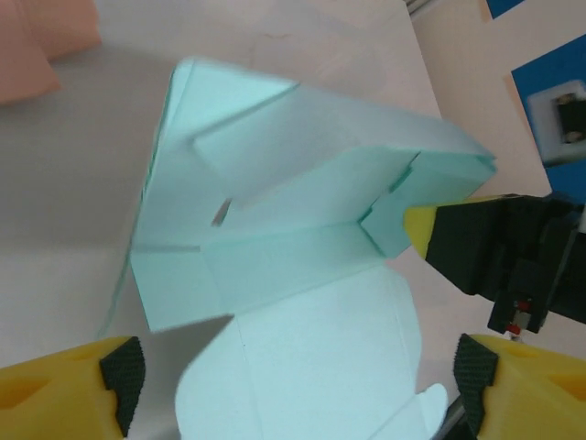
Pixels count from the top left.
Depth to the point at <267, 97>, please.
about 127 millimetres
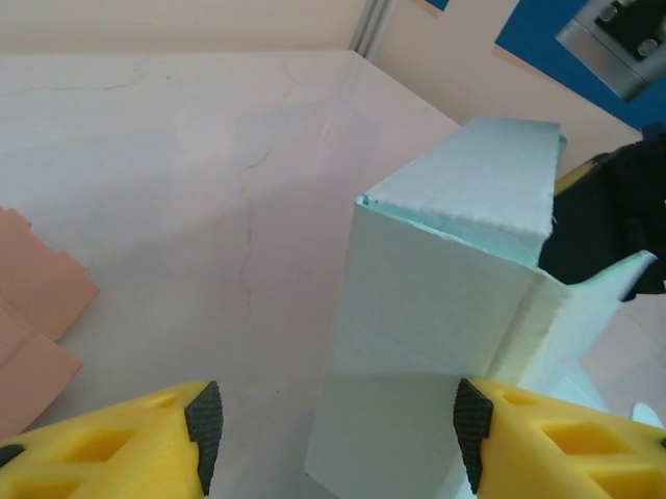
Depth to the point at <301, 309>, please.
about 310 millimetres
